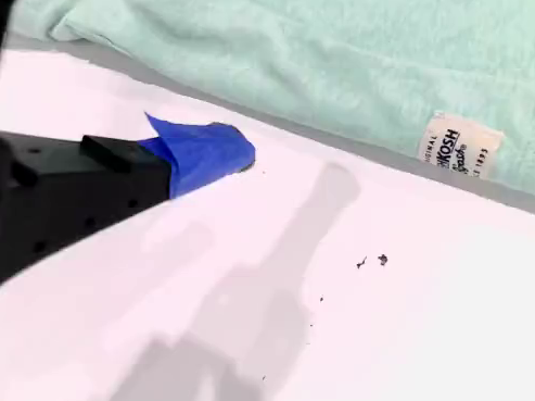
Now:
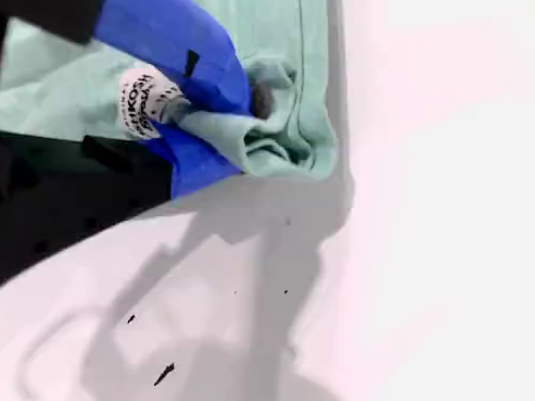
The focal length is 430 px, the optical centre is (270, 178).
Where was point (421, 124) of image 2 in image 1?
out of view
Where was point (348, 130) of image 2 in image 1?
out of view
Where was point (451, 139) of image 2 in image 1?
out of view
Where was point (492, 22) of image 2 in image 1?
out of view
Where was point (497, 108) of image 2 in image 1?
out of view
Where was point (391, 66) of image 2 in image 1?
out of view
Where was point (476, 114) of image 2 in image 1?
out of view
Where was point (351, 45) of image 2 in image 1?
out of view
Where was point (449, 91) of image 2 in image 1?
out of view
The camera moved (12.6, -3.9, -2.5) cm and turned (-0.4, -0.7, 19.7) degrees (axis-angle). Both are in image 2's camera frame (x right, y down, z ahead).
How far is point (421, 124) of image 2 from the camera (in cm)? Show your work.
Same point in image 1: out of view, so can't triangulate
Depth ~ 13.6 cm
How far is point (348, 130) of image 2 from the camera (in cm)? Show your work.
Same point in image 1: out of view, so can't triangulate
Depth ~ 14.3 cm
